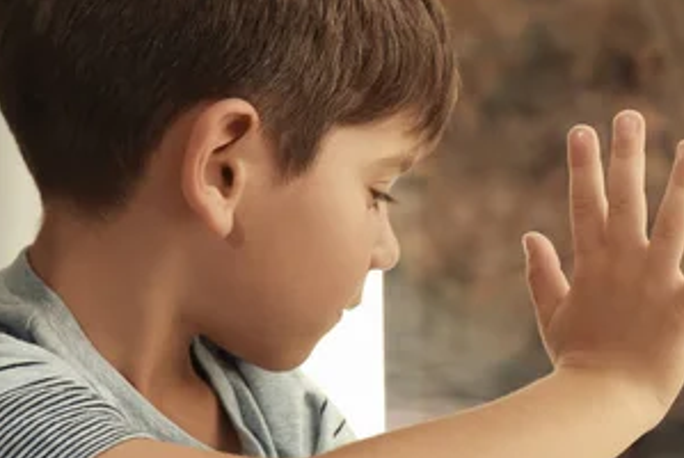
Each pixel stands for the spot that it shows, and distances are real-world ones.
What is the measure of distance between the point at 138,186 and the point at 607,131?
1.09 metres

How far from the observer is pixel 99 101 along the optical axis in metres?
0.80

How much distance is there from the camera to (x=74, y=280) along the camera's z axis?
83 centimetres

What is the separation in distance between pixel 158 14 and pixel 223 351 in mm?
251

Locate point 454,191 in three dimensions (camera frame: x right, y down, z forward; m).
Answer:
(0.14, -0.05, 1.90)

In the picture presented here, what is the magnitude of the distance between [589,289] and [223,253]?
0.20m

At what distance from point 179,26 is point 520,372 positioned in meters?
1.18

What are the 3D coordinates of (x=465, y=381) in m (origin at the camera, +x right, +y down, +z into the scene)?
(0.16, 0.19, 1.88)

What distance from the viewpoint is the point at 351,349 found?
123cm

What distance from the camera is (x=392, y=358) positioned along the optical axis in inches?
74.1

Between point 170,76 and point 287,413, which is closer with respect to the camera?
point 170,76

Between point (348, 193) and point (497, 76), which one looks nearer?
point (348, 193)

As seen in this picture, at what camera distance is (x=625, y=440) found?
760 millimetres

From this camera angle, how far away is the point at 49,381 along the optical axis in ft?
2.30

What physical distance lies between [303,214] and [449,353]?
110 centimetres

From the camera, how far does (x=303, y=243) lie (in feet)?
2.64

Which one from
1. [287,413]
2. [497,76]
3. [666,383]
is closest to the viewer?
[666,383]

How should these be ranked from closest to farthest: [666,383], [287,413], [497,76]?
[666,383], [287,413], [497,76]

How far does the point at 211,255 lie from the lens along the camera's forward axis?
81cm

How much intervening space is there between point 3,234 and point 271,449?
0.75 ft

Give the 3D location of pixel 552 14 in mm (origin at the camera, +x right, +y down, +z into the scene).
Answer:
(263, -268, 1850)

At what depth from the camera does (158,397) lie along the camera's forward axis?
2.88ft
